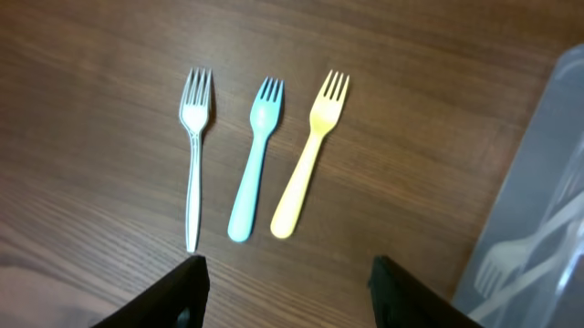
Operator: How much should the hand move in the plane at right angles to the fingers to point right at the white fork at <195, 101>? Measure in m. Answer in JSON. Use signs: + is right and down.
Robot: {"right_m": -0.091, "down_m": -0.003}
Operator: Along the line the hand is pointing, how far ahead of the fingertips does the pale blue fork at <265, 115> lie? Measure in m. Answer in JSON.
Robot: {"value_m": 0.194}
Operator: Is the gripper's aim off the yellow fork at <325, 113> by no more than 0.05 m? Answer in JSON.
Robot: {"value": true}
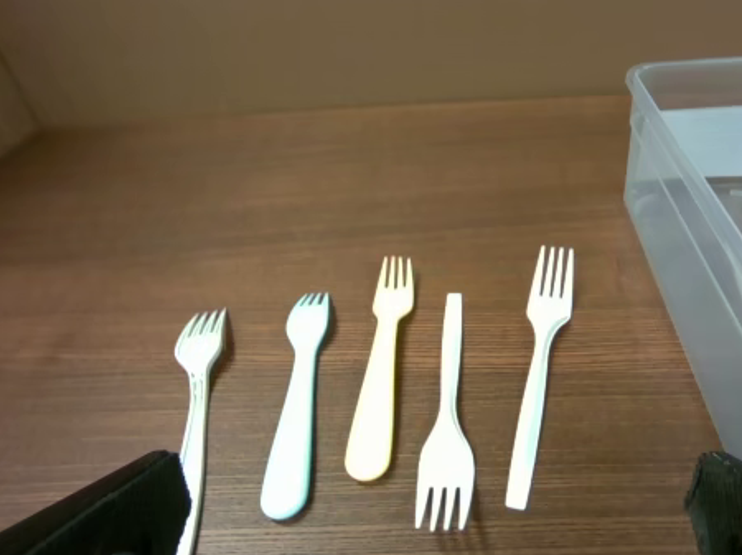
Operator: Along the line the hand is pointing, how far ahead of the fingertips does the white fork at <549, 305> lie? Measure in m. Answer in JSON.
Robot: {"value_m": 0.226}
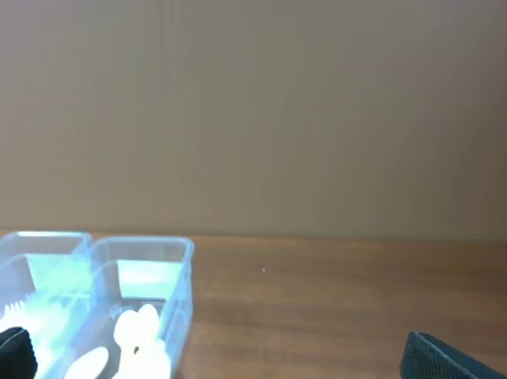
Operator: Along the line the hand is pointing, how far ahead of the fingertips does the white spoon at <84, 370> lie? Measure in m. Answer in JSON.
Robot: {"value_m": 0.224}
